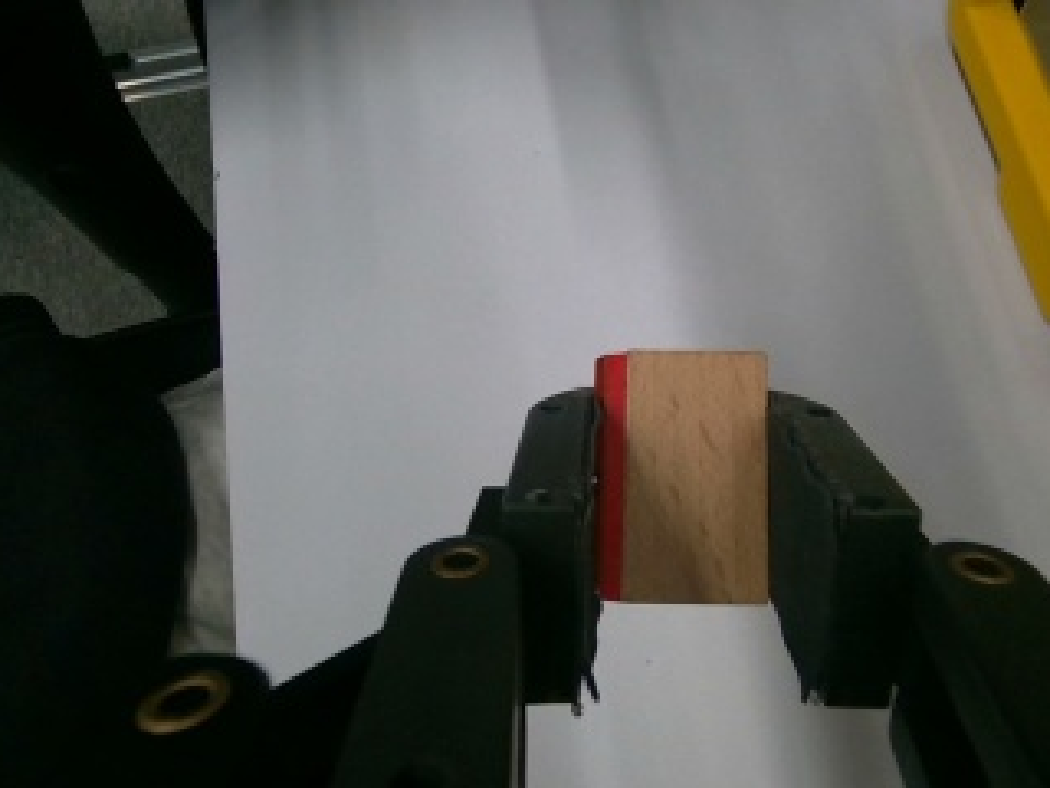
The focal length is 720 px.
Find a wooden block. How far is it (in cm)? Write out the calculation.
Position in the image: (680, 464)
Endpoints: (682, 352), (682, 602)
Size in the image = 602 - 352 = 250 px
True size ≈ 2.9 cm
Depth = focal length × true size / size in the image = 720 × 2.9 / 250 = 8.4 cm
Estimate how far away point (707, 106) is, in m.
0.274
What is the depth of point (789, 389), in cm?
24.4
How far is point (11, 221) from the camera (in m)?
1.087
